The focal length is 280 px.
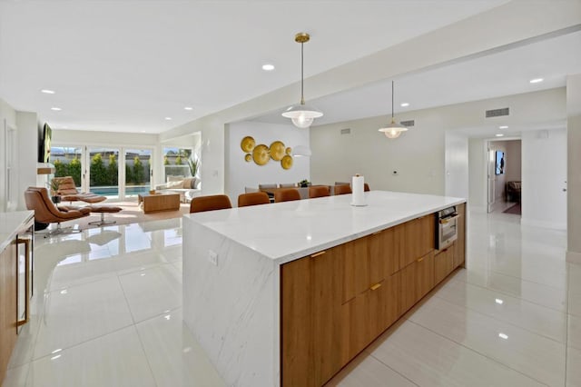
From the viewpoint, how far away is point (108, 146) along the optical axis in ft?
33.8

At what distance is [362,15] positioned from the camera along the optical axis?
101 inches

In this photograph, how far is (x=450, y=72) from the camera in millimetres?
4008

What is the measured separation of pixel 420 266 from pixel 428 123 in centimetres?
490

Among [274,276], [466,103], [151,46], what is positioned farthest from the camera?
[466,103]

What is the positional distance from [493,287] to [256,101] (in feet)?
15.0

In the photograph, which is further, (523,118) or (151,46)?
(523,118)

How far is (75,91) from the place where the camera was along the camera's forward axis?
16.2ft

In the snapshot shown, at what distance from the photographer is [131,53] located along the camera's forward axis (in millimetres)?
3330

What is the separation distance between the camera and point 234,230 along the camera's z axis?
179 centimetres

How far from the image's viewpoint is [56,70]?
3893 mm

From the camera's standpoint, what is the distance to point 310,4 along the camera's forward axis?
238 cm

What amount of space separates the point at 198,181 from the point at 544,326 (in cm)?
1000

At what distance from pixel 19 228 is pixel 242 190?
5.89 meters

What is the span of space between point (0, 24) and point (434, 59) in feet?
13.5

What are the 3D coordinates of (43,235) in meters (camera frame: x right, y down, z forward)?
(-4.36, 0.74, 5.01)

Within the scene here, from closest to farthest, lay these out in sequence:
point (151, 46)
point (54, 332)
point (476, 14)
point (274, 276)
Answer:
point (274, 276) → point (54, 332) → point (476, 14) → point (151, 46)

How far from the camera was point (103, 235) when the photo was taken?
5105mm

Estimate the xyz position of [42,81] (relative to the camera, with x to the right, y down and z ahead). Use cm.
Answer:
(-381, -172, 436)

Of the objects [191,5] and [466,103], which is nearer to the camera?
[191,5]

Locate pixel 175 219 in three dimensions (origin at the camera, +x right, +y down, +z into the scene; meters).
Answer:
(-2.71, 0.61, 6.71)

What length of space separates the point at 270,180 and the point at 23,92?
17.9 ft

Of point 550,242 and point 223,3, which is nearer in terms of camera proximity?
point 223,3
